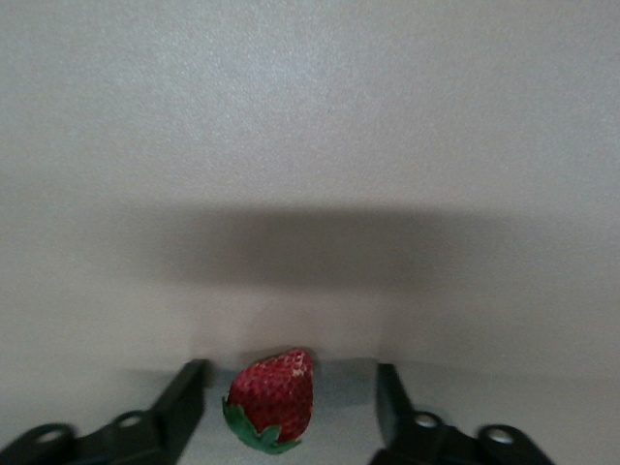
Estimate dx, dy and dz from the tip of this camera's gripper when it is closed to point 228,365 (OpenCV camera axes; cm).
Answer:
(-2.3, -1.1, -1.6)

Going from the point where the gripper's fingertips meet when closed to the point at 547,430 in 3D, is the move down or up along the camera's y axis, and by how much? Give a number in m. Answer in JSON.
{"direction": "down", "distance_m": 0.020}

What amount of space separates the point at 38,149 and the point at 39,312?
61 mm

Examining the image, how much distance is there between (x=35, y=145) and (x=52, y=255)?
0.039 meters

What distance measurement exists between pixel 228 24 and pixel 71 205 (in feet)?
0.277

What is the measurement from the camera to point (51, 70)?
0.125 metres

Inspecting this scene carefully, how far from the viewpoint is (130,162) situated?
0.132 meters

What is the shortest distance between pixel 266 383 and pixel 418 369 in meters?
0.062

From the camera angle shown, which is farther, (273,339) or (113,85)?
(273,339)

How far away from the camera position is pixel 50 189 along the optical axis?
133 mm

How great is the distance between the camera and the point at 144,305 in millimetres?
143

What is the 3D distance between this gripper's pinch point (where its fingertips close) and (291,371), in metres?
0.032

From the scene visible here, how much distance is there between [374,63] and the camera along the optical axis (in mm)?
126

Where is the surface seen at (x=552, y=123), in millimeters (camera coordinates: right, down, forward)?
(85, -40, 132)

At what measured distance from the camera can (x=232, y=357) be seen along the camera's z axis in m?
0.148

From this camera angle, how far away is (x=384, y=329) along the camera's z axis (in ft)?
0.482

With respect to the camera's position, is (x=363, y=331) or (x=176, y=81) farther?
(x=363, y=331)

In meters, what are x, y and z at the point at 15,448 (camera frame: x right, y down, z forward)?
(-0.077, 0.055, 0.097)

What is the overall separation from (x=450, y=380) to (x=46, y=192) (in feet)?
0.558

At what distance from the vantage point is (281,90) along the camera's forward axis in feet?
0.419

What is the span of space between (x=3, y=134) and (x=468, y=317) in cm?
18.2

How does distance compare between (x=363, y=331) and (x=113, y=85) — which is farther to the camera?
(x=363, y=331)

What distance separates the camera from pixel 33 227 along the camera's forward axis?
0.136 meters

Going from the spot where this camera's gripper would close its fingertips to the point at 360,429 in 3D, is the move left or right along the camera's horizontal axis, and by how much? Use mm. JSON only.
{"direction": "right", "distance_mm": 30}

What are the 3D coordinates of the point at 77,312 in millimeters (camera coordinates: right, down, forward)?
(-90, 29, 143)
